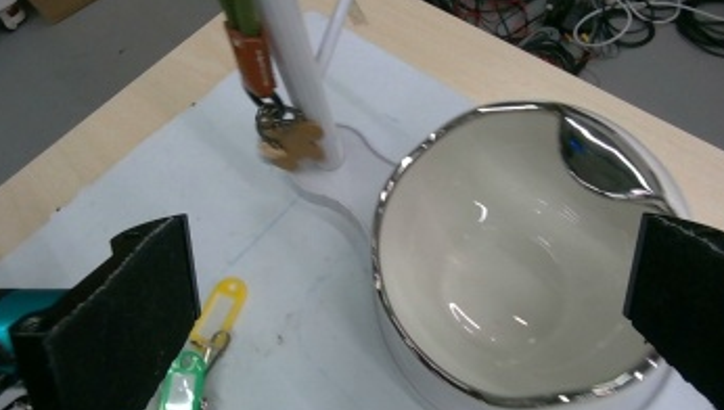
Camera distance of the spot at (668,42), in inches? It's 44.3 inches away.
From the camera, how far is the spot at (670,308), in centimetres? About 8.2 centimetres from the camera.
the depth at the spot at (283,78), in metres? Depth: 0.224 metres.
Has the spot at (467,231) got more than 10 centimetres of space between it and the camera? yes
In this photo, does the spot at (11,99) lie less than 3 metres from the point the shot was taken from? yes
